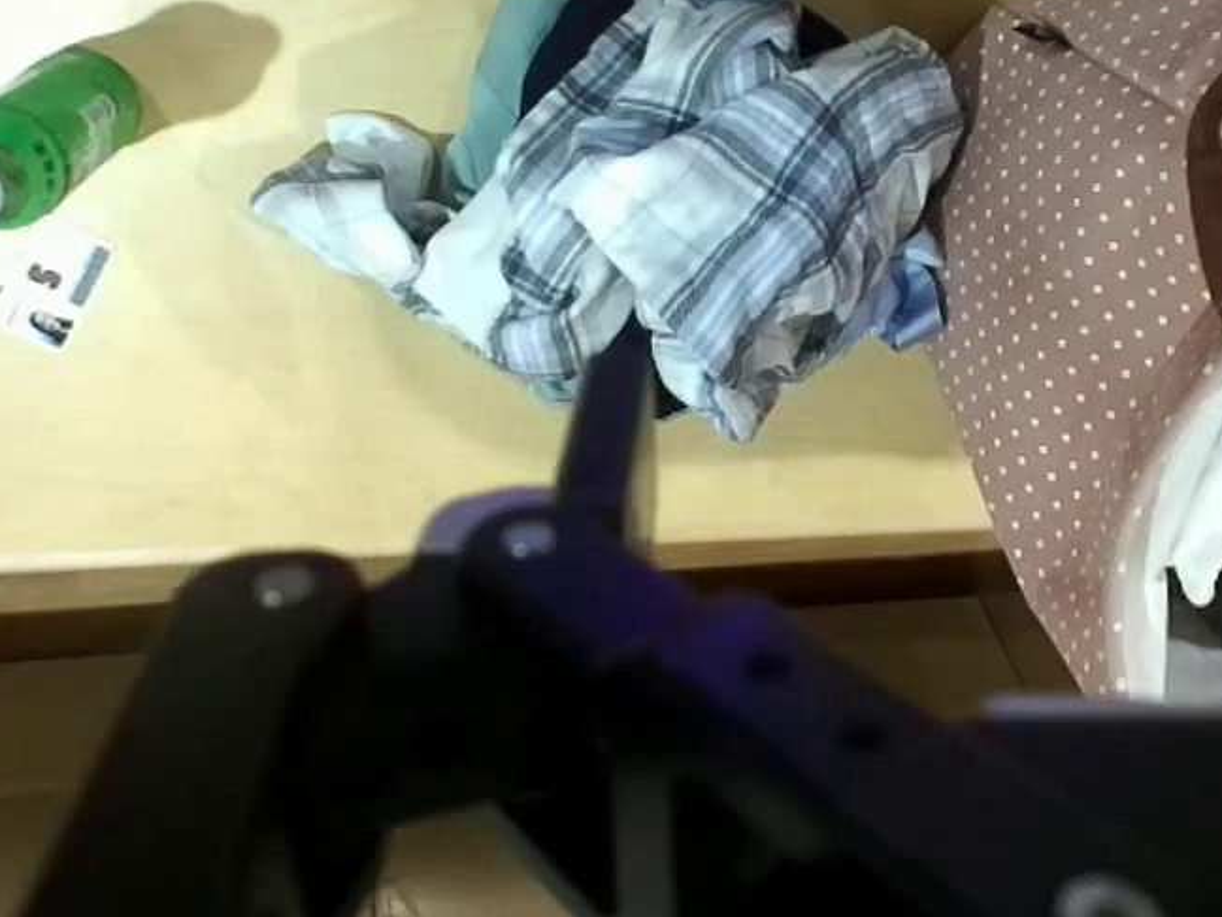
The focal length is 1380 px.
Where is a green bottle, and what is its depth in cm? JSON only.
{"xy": [25, 140], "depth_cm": 70.6}
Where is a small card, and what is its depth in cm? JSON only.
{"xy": [42, 295], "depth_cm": 88.5}
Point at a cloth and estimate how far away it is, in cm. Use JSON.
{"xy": [704, 197], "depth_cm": 73.1}
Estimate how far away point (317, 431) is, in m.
0.938
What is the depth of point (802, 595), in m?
1.324
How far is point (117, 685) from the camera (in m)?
1.411
